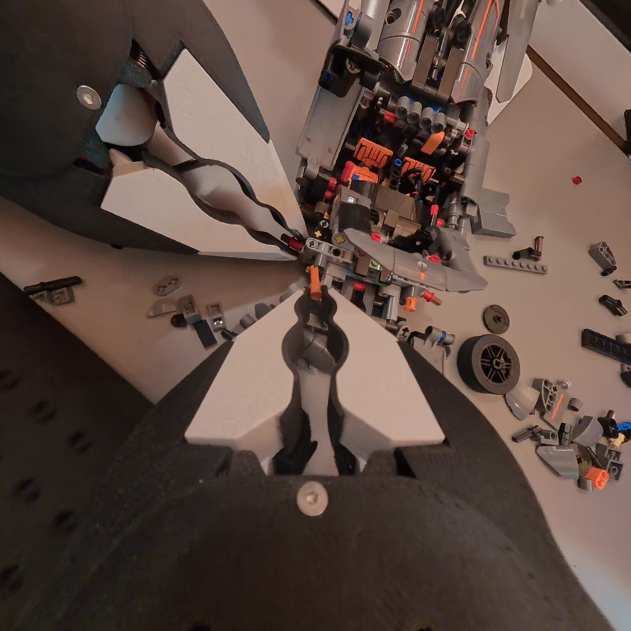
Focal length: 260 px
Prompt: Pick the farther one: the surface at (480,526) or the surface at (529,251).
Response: surface at (529,251)

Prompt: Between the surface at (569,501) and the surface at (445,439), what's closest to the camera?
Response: surface at (445,439)

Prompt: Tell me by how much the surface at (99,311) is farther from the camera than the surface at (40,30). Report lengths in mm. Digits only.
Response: 80

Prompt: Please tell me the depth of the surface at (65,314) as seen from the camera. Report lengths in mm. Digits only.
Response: 147

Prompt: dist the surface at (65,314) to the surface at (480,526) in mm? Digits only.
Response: 199

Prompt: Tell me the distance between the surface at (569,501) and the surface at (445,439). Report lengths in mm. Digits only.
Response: 230

